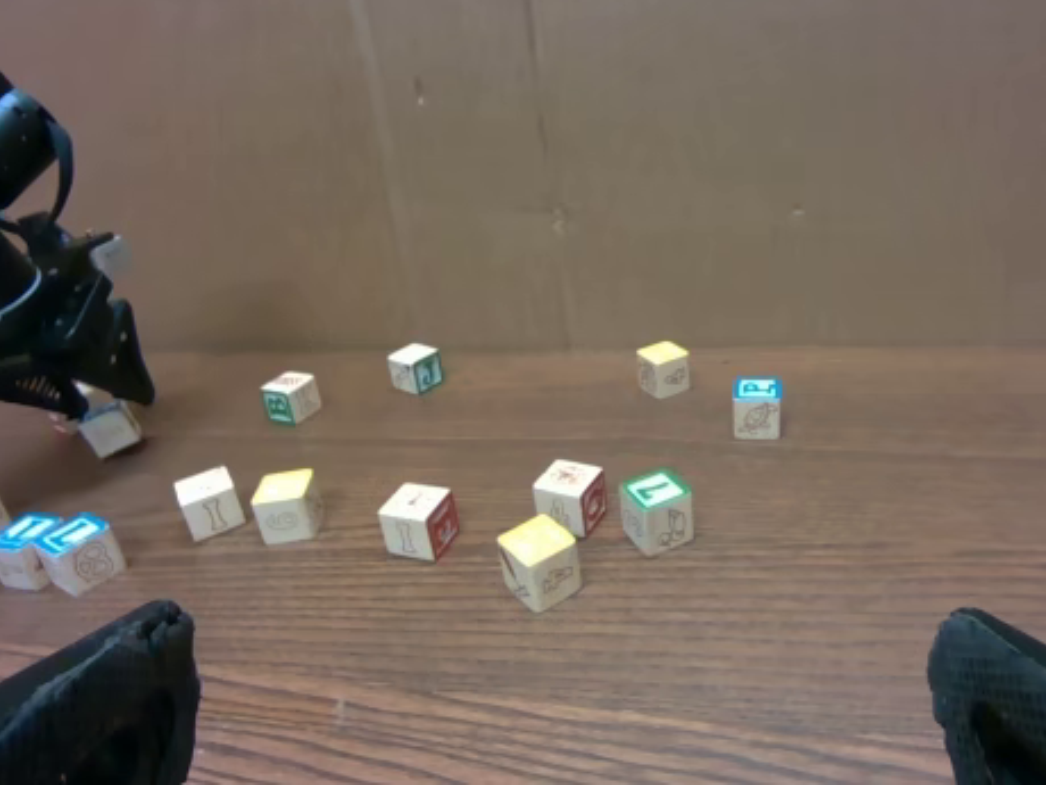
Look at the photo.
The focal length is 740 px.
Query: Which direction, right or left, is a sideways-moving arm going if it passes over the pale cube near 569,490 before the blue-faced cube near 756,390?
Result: Right.
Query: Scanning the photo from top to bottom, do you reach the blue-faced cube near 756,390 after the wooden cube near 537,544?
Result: No.
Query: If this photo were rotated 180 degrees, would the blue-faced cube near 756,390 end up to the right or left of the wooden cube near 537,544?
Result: Left.
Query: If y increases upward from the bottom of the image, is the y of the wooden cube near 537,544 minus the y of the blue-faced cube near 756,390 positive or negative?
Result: Negative.
